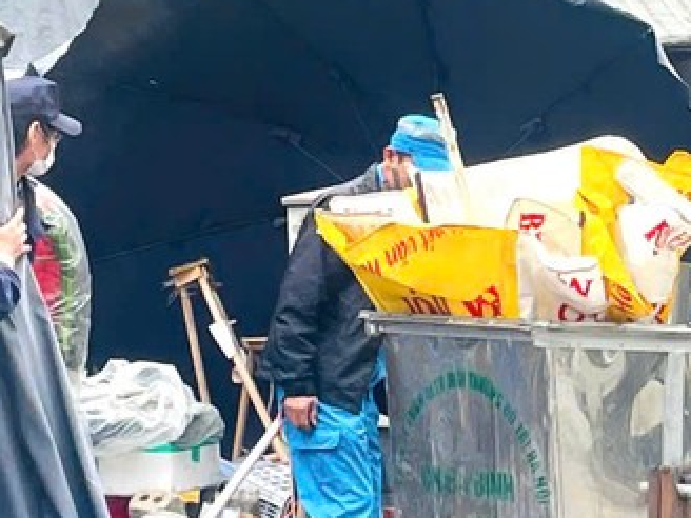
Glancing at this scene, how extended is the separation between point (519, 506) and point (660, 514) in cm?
38

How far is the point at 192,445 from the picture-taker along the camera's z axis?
9014 mm

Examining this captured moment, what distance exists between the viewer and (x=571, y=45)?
8.53 metres

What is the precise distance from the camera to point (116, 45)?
28.3 ft

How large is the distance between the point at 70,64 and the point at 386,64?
1128 millimetres

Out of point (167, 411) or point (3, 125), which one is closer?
point (3, 125)

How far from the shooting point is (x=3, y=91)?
7.16 m

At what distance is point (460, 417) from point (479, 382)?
14cm

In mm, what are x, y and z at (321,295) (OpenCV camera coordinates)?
(-77, 119, 7833)

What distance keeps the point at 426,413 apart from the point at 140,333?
323 centimetres

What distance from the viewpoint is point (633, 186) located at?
21.2 feet

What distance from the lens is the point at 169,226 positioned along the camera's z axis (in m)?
9.49

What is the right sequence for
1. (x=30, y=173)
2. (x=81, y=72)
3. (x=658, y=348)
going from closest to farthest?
(x=658, y=348), (x=30, y=173), (x=81, y=72)

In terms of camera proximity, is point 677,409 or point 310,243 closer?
point 677,409

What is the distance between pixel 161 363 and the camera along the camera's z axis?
9727mm

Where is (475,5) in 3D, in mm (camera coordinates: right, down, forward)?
(440, -863, 8263)

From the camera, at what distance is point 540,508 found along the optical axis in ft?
20.3

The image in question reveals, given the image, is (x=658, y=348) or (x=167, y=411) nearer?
(x=658, y=348)

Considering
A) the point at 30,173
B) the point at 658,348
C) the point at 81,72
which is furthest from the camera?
the point at 81,72

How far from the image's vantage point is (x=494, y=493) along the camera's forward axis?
20.9 ft

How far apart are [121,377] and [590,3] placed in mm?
2247

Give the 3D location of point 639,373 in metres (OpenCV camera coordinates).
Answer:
(0.75, 0.29, 6.18)

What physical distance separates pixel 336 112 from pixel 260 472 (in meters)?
1.41
